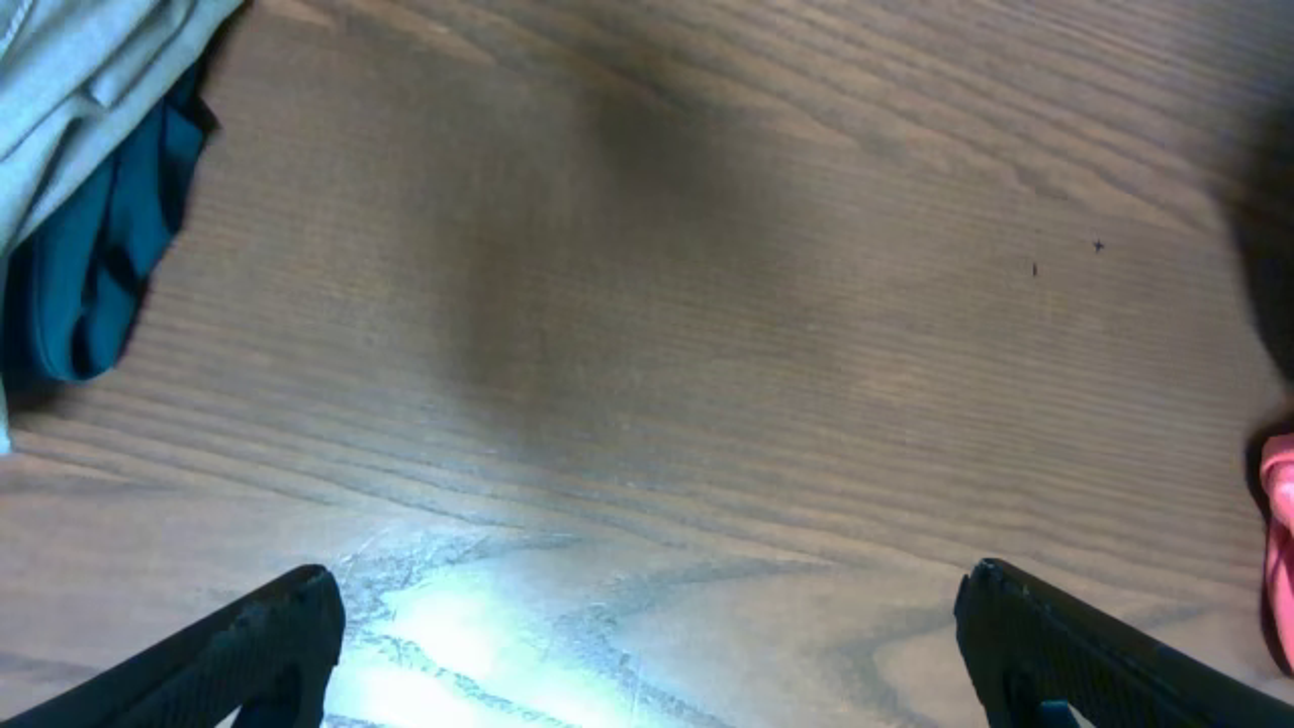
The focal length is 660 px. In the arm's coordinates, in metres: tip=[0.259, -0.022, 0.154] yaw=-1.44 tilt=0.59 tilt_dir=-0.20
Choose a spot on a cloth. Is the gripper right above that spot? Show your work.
Cloth: pixel (83, 263)
Where the gripper would land: (561, 491)
Offset right in the image ≈ -0.154 m
Offset up in the image ≈ 0.075 m
Image right, in the arm's axes = (cos(yaw), sin(yaw)) = (cos(-1.44), sin(-1.44)) = (0.130, -0.991)
Image up, in the arm's axes = (-sin(yaw), cos(yaw)) = (0.991, 0.130)
Move = offset right · image right + offset up · image up = -0.154 · (0.130, -0.991) + 0.075 · (0.991, 0.130) = (0.054, 0.162) m
Goal = tip + move = (0.259, -0.022) + (0.054, 0.162) = (0.313, 0.140) m
Length of the move = √(0.054² + 0.162²) = 0.171 m
Lined up (within 0.02 m)? 0.171 ≥ 0.02, so no
